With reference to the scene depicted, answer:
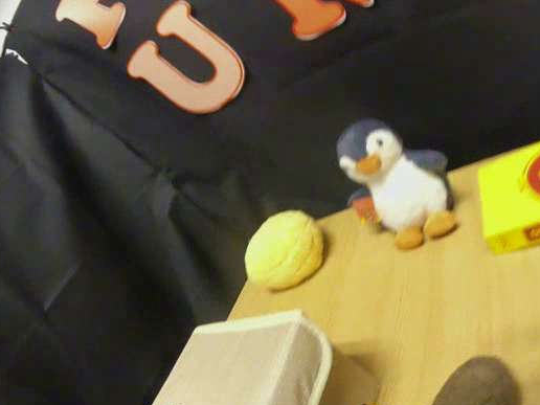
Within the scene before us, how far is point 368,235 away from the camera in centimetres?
62.8

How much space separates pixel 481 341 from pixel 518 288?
9.1cm

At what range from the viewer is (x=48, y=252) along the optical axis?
0.84 meters

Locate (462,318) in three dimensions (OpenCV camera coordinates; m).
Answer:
(0.239, 0.151, 0.352)

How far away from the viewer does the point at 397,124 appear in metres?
0.70

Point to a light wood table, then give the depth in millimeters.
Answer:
(533,321), 277 millimeters

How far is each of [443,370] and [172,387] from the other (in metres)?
0.33

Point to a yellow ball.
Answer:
[285,249]

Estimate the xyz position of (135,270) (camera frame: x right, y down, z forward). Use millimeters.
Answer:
(-420, 228, 992)

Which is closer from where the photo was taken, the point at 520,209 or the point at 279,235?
the point at 520,209

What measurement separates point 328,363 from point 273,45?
28.05 inches

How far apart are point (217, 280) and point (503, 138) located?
3.163 feet

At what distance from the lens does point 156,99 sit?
96.9 cm

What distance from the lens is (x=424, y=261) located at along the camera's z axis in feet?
1.58

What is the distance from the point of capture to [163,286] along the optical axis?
1.05 m

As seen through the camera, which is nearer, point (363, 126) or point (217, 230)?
point (363, 126)

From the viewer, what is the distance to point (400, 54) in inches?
23.27

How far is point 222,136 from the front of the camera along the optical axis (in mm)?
966

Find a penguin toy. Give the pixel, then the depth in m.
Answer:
[399, 181], 0.512 m

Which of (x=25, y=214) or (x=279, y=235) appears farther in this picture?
(x=25, y=214)
